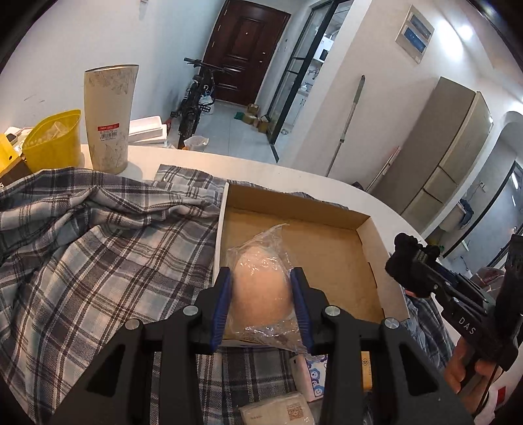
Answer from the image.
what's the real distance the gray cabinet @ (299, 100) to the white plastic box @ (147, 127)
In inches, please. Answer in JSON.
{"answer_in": 77.9}
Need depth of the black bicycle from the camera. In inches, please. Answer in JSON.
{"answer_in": 58.0}
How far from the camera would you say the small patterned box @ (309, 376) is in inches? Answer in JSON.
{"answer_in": 5.2}
